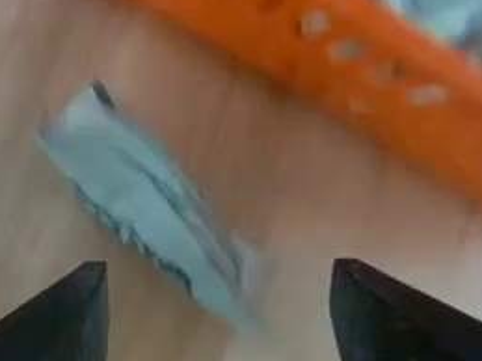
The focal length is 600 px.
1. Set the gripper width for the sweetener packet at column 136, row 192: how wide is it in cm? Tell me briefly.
Looks like 1.6 cm.
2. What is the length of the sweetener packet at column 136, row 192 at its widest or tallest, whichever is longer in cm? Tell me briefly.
Maybe 5.9 cm.
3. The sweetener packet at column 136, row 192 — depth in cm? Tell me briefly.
About 11.6 cm from the camera.
